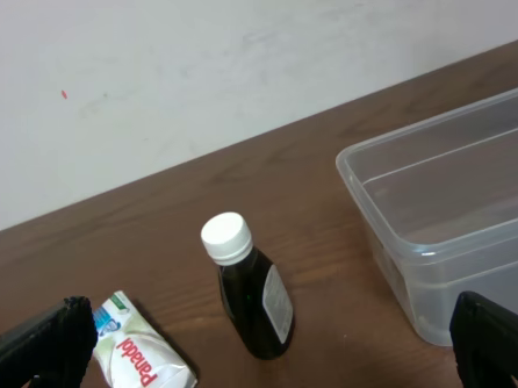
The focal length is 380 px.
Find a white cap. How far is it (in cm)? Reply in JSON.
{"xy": [227, 232], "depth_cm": 23.7}
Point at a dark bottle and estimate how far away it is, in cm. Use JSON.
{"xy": [254, 295], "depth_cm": 25.0}
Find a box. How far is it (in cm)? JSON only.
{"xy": [491, 186], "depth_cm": 33.6}
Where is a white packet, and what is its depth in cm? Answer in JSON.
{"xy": [138, 359], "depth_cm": 27.6}
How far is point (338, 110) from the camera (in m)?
0.61
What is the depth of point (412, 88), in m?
0.59
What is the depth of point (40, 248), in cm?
54.0
